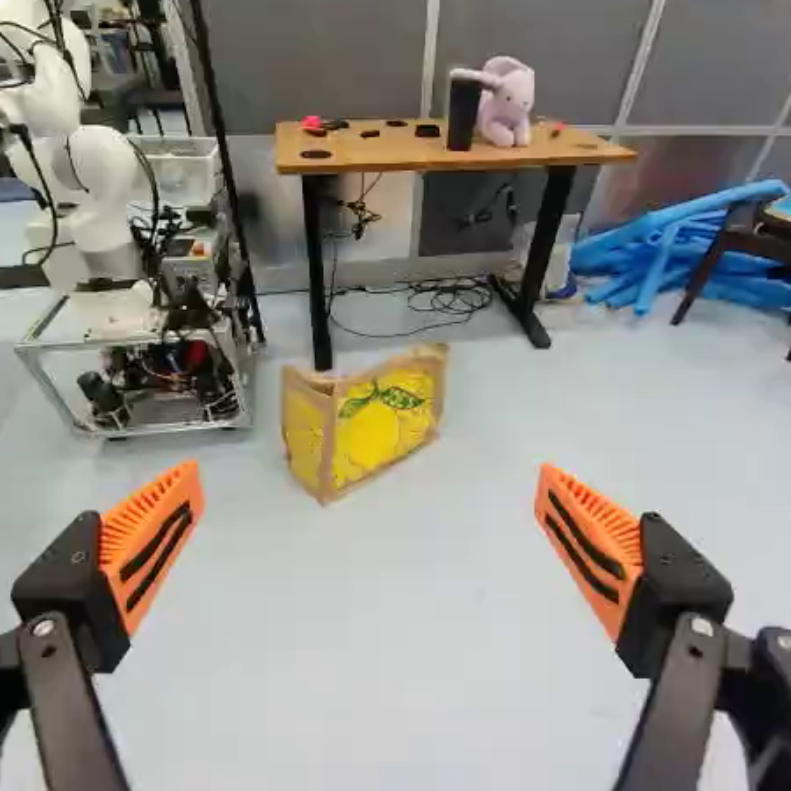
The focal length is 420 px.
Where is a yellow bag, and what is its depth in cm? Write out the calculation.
Position in the image: (387, 412)
Opposite edges: (281, 438), (440, 415)
Apparent size = sqrt((440 - 281)^2 + (438 - 415)^2) = 161 px
True size: about 46.7 cm
Distance from the camera = focal length * true size / apparent size = 420 * 46.7 / 161 = 121.8 cm
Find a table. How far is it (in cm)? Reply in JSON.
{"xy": [352, 157], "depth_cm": 116.6}
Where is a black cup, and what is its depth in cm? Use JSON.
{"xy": [461, 115], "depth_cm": 116.7}
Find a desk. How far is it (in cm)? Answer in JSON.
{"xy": [387, 157], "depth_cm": 116.7}
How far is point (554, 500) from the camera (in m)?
0.17
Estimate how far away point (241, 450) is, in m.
1.28
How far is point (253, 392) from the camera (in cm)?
147.1
